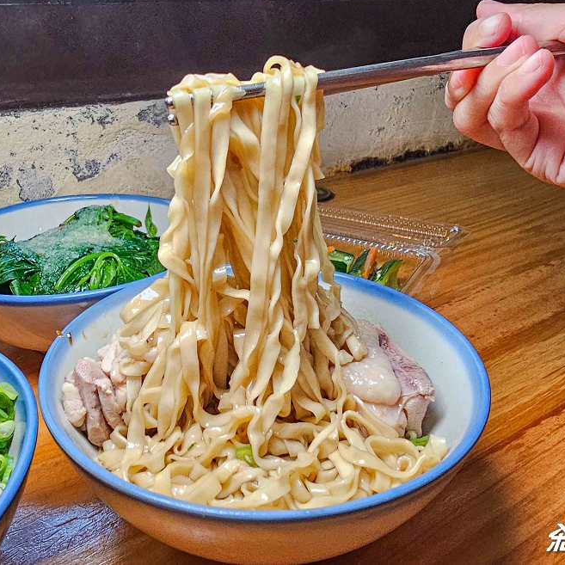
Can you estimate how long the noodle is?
around 0.18 meters
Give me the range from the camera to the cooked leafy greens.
around 0.44 meters
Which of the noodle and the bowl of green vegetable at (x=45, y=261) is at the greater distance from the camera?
the bowl of green vegetable
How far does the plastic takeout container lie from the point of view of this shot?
around 0.51 meters
